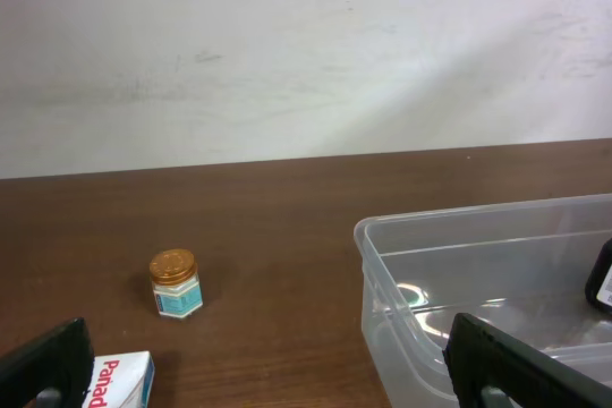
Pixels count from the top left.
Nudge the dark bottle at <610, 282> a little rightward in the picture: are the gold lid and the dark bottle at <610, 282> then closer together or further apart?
further apart
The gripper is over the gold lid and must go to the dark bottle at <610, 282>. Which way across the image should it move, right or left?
right
